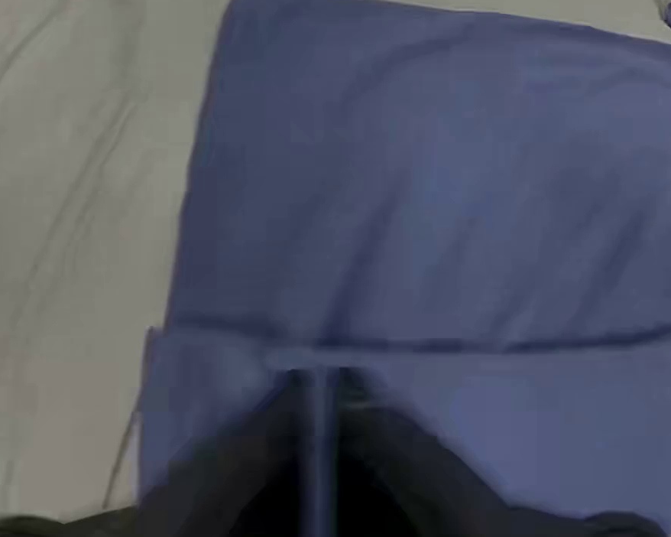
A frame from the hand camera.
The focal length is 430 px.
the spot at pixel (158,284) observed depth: 20.6 cm
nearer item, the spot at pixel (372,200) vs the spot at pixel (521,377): the spot at pixel (521,377)
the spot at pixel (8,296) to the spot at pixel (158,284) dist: 9.1 cm
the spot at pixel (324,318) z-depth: 20.8 cm
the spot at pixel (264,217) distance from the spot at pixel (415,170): 9.0 cm
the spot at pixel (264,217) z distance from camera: 22.2 cm
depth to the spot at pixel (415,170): 24.1 cm
